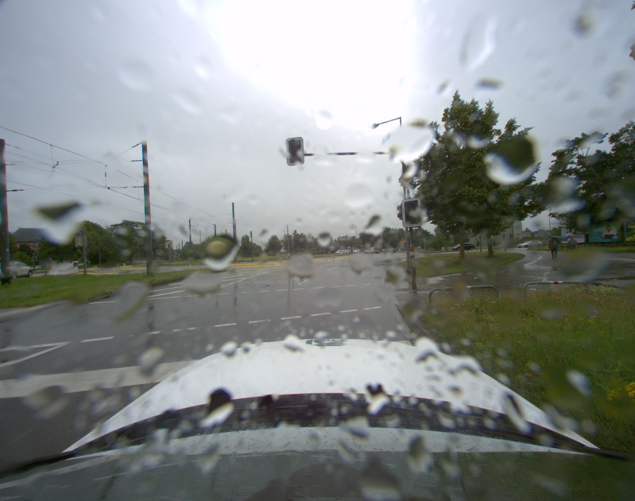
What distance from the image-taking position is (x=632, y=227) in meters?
25.8

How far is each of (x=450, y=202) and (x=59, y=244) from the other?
75.5 metres

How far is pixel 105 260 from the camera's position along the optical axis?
7673 cm

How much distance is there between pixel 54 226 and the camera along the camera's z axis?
174 ft

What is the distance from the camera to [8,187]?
14.4 m

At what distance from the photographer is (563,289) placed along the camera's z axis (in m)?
5.39

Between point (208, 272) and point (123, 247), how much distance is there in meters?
77.7

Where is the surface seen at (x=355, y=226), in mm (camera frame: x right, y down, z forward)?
(6335, -4195, 45274)

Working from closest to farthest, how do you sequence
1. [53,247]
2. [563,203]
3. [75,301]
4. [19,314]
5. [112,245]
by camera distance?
[19,314]
[75,301]
[563,203]
[53,247]
[112,245]

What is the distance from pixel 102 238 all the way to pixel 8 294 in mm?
79664

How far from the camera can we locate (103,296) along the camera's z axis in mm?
8248

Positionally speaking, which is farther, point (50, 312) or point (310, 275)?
point (310, 275)

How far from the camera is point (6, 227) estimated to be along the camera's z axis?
14.3m

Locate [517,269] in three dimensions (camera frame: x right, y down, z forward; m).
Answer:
(9.83, 1.03, 11.92)

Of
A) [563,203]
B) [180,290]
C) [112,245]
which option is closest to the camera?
[180,290]

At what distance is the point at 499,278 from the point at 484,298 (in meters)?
5.94

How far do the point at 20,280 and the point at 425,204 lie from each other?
2803cm

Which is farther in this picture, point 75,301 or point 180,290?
point 180,290

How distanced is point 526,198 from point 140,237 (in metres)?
92.7

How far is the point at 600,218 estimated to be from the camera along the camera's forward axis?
1240 inches

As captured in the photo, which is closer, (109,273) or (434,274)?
(434,274)

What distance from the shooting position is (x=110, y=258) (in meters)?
77.7

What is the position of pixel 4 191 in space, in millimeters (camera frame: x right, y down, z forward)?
(-19035, -3406, 14232)
